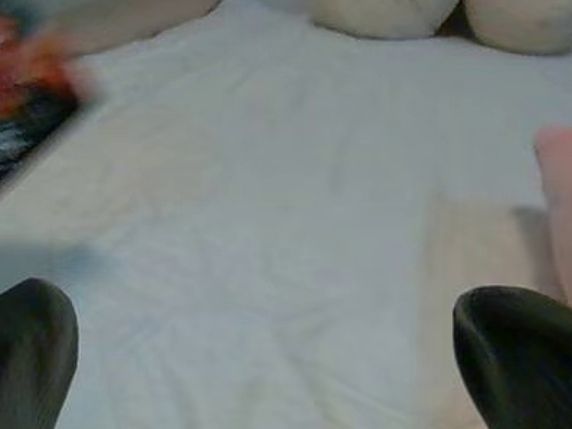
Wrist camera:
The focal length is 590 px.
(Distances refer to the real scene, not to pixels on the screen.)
> What's the length of the vector from the point at [394, 6] to the point at [309, 42]? Reply in plain English.
Just about 18.2 centimeters.
> What's the length of the vector from the point at [332, 333] to the point at [432, 186]? Reply in plain English.
Just about 25.4 centimeters.
> What's the length of the vector from the point at [311, 92] to the point at [175, 68]? Reply in plain English.
Just about 20.0 centimeters.
> Are the camera and the point at [394, 6] less than 60 centimeters apart? Write 1 for yes and 0 for no.
0
